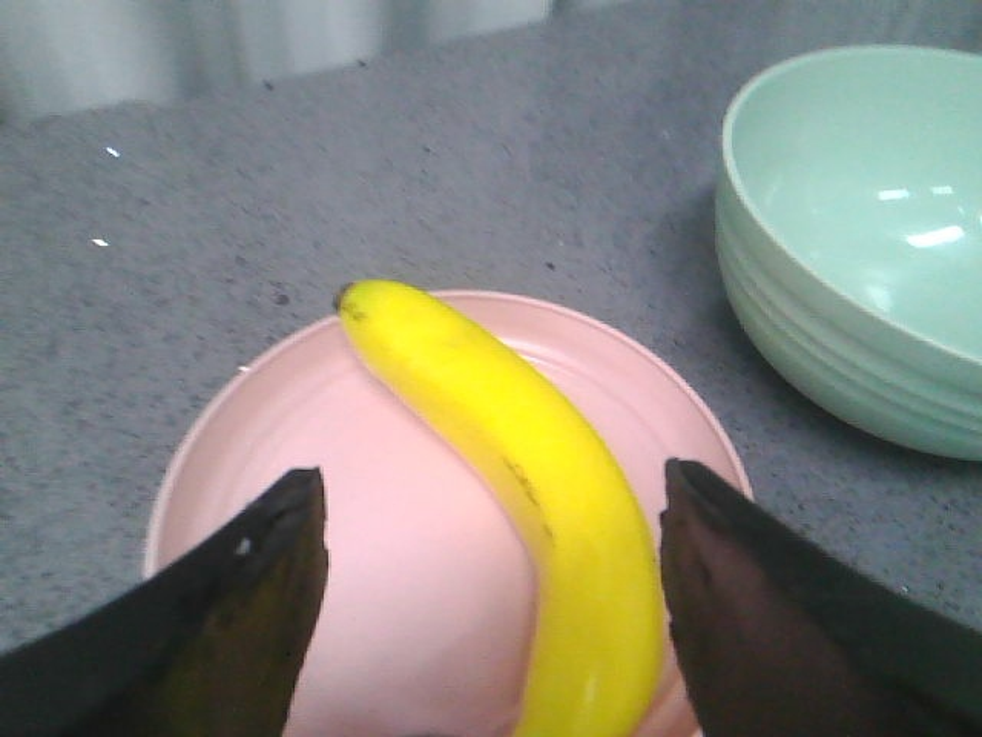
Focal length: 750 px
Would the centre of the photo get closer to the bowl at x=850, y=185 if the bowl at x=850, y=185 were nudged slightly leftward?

yes

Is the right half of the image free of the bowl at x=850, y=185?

no

